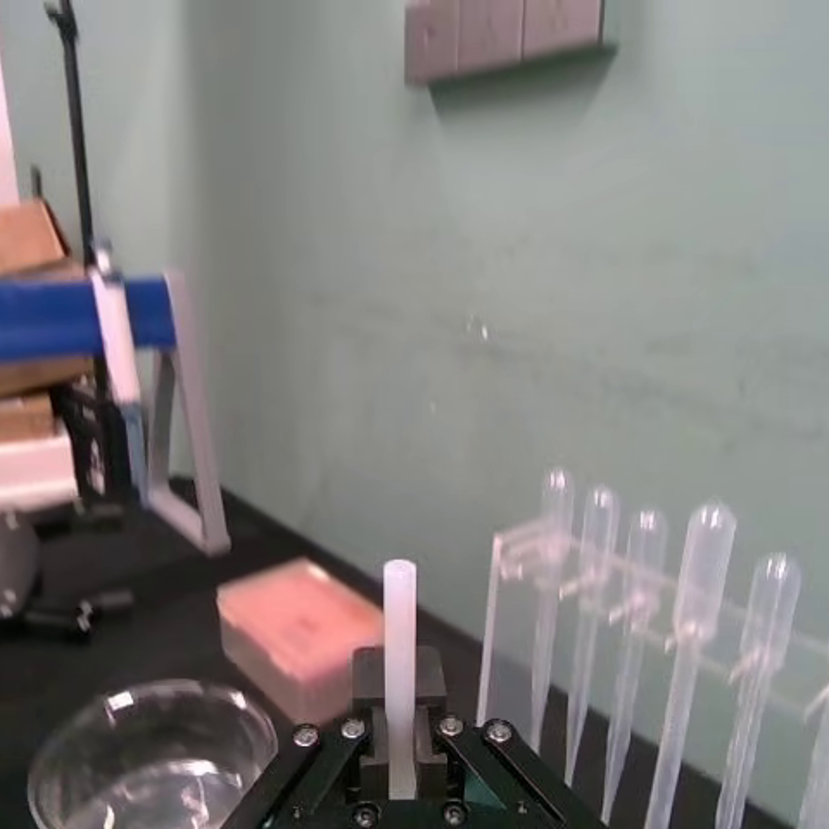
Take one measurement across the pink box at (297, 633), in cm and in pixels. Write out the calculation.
Real size ~ 9.4 cm
Edge pixels: (252, 680), (344, 587)
Size in the image = sqrt((344 - 252)**2 + (680 - 587)**2) = 131 px
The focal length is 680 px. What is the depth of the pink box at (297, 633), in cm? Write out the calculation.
Distance from the camera = focal length * real size / size in the image = 680 * 9.4 / 131 = 48.8 cm
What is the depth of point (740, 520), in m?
0.628
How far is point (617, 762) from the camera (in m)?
0.290
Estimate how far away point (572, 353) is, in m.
0.737
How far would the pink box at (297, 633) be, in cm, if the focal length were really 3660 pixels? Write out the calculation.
Distance from the camera = focal length * real size / size in the image = 3660 * 9.4 / 131 = 262.6 cm
